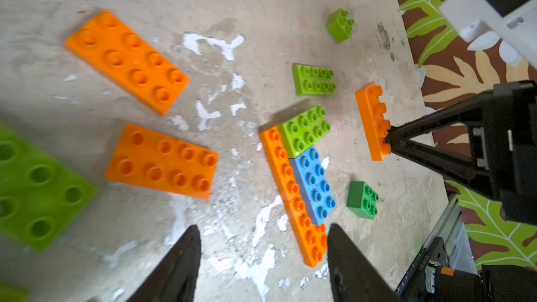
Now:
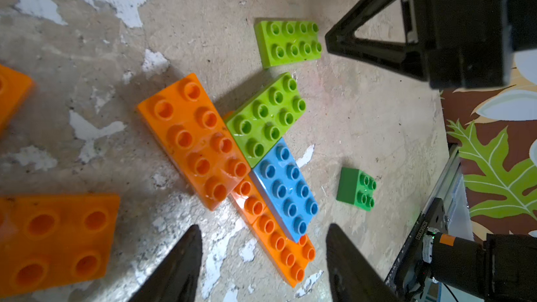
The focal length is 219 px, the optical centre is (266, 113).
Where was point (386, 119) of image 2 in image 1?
hidden
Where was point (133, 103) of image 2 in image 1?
[225, 103]
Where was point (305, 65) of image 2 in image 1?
[324, 98]
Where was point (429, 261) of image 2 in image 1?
[432, 291]
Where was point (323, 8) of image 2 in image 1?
[335, 61]
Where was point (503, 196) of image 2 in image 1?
[505, 247]
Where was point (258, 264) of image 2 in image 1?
[289, 236]
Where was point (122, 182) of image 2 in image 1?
[216, 148]
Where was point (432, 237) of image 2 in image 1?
[434, 268]
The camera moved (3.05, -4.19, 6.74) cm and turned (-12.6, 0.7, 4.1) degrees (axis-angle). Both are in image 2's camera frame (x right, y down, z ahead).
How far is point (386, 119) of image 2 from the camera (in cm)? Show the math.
Match in image 1: hidden, so can't triangulate
Depth ≈ 30.0 cm
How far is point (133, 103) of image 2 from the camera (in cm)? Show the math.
Match in image 1: (225, 103)
Lens distortion: small
Without the rotation = (225, 103) rotated by (12.6, -0.7, -4.1) degrees = (218, 57)
Disparity in x = 218 - 133 = 85 px
Pixels from centre = 218 - 266 = -48 px
Depth = (focal length · move right - pixels from centre · move ahead) / disparity = (219 · 3.05 - (-48) · 6.74) / 85 = (667.95 - (-323.52)) / 85 = 991.47 / 85 = 11.7 cm
